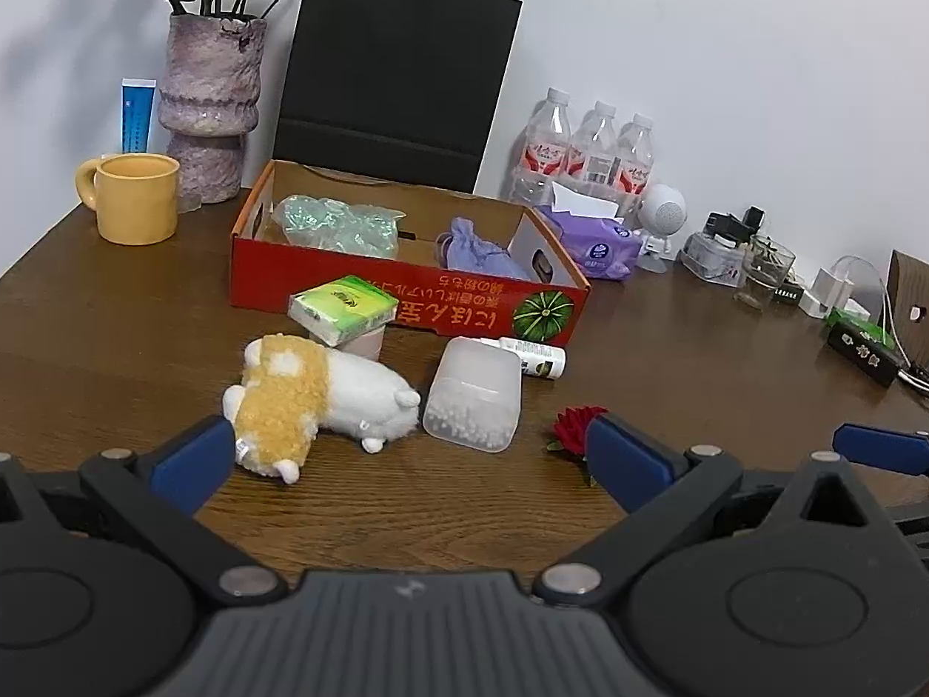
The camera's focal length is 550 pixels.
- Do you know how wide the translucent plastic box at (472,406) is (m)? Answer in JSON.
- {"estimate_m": 0.065}
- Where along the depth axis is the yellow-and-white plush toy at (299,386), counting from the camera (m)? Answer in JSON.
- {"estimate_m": 0.330}
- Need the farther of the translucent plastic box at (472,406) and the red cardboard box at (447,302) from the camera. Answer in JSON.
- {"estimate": "red cardboard box"}
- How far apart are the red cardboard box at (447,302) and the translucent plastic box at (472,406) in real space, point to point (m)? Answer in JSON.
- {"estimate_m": 0.140}
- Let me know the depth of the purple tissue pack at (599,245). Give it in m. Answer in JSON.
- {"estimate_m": 0.702}
